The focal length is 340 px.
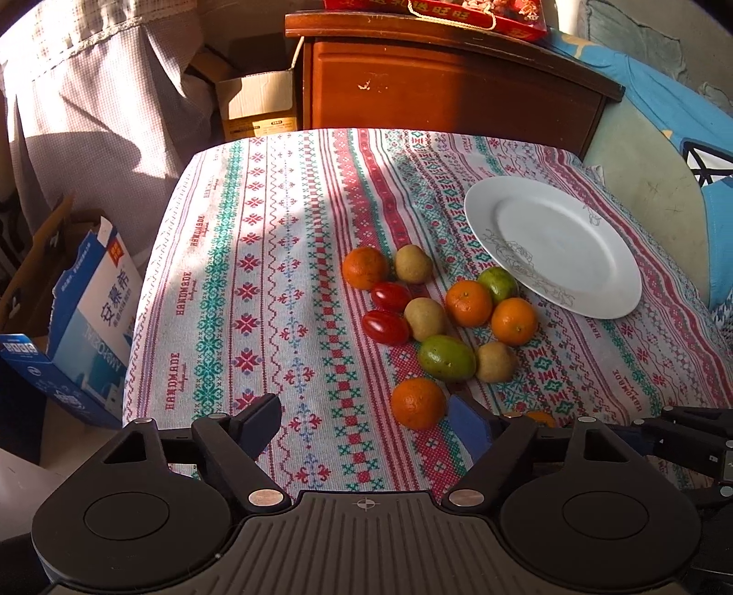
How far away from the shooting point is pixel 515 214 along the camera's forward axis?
1.047 ft

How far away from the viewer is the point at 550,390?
0.672 ft

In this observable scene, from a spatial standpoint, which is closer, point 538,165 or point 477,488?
point 477,488

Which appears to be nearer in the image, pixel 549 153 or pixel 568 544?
pixel 568 544

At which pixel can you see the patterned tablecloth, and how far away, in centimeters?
[257,284], 24.0 centimeters

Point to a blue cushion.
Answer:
[677, 137]

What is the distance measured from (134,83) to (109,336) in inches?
14.28

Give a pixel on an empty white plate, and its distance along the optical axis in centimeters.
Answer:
[555,247], 29.7 centimeters

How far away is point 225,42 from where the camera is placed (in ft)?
1.754

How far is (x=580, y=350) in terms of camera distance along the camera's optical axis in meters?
0.228

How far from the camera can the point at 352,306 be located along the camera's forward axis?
0.779 ft

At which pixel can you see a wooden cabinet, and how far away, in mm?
[449, 92], 364 mm

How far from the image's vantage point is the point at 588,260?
292mm

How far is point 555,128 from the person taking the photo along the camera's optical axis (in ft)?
1.339

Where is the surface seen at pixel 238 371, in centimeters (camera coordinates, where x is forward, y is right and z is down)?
(19.7, -7.9, 3.4)

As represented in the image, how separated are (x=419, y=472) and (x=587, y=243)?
297 millimetres

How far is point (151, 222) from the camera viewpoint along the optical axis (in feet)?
1.534

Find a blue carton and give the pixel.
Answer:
[87,320]

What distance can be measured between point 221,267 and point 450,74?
357 millimetres

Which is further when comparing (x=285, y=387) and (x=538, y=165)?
(x=538, y=165)

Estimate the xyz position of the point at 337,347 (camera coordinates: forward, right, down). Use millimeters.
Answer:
(215, -19, 20)

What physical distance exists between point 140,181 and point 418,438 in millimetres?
523
